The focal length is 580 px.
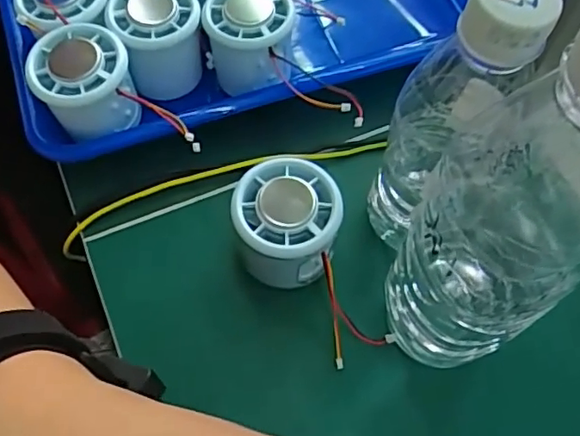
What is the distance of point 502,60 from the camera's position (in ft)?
0.70

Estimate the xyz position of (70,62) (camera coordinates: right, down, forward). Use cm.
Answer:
(-12.5, -8.9, 33.4)

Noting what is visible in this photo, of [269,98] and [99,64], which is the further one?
[269,98]

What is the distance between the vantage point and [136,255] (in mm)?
358

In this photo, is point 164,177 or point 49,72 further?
point 164,177

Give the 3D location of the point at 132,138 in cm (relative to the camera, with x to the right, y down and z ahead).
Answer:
(-9.6, -4.8, 35.4)

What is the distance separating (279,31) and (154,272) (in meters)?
0.16

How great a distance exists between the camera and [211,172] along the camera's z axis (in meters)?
0.37

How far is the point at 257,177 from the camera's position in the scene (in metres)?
0.31

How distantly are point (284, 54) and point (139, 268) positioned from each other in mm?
158

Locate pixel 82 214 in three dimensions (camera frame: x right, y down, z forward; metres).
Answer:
(-0.128, -0.002, 0.359)

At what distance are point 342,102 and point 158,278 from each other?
15.5cm

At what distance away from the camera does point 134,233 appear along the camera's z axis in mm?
358

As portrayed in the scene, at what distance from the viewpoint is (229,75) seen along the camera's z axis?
382mm

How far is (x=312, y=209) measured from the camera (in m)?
0.30

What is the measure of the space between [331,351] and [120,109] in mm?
189

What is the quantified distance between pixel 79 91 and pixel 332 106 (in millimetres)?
145

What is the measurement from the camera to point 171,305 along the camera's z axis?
35.8cm

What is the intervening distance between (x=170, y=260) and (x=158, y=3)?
15.8cm

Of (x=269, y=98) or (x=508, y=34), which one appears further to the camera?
(x=269, y=98)

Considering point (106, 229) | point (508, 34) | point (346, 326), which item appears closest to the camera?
point (508, 34)

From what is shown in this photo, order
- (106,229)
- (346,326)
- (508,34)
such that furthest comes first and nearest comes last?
(106,229) → (346,326) → (508,34)

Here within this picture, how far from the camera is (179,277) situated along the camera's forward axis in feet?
1.19
